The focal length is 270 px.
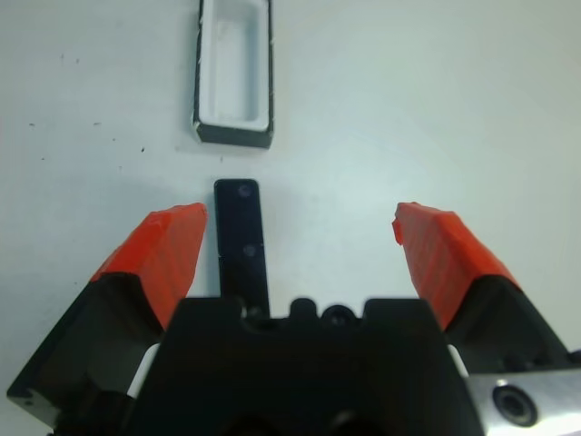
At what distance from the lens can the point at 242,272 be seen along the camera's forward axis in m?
0.159

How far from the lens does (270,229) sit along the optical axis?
0.602ft

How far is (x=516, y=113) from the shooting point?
25.4 cm

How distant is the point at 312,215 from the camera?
0.192 meters

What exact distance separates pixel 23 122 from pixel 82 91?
3.8 centimetres

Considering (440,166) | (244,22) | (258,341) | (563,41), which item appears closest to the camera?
(258,341)

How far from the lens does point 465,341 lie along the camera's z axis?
0.081m

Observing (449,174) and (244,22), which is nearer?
(244,22)

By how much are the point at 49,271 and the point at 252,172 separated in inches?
5.15

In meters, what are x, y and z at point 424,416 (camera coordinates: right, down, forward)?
(0.019, 0.028, 0.042)

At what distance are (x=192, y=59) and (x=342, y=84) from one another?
0.112 meters

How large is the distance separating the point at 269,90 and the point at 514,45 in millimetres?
276

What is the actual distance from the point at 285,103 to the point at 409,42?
0.442 ft

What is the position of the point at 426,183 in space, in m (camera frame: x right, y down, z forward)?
(0.102, -0.041, 0.218)

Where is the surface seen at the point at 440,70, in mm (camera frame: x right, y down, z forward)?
(126, -147, 240)

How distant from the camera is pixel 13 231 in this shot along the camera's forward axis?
0.485 feet

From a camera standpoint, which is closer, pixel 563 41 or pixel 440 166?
pixel 440 166

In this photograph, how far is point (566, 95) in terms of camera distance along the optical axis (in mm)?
276

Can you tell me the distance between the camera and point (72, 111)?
165 mm

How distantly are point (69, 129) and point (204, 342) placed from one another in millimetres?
186

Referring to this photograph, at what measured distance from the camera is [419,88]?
232mm

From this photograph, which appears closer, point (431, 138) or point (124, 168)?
point (124, 168)

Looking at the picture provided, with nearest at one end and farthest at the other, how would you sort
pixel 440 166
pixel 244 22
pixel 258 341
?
pixel 258 341
pixel 244 22
pixel 440 166
